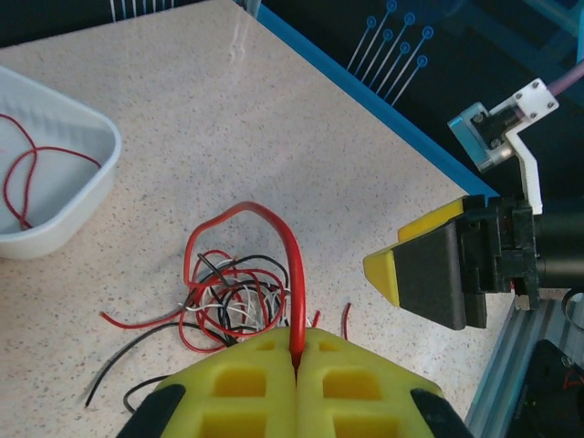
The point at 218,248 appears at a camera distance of 39.4 centimeters.
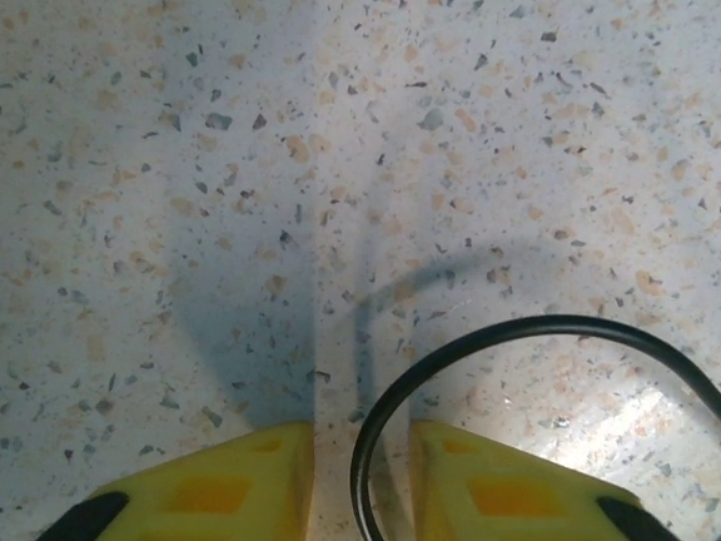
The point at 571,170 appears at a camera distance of 9.3 centimeters.
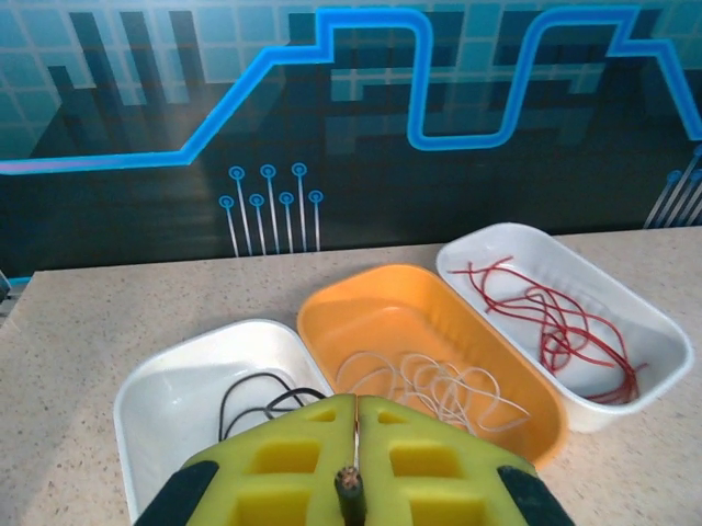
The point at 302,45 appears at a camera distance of 42.2 centimeters.
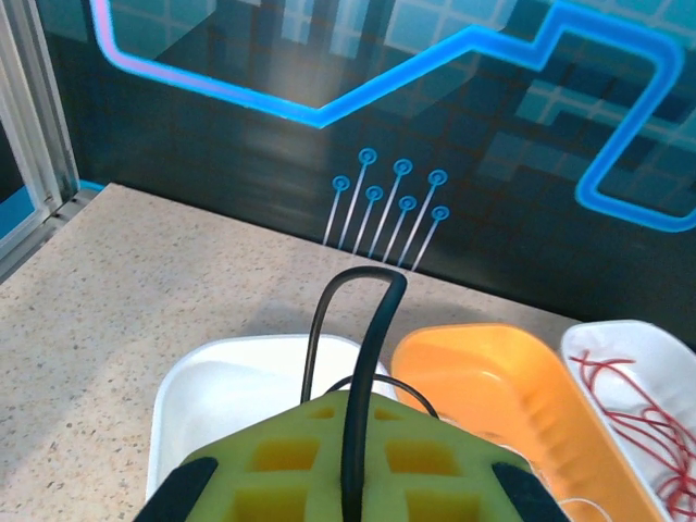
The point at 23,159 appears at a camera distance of 44.3 centimeters.
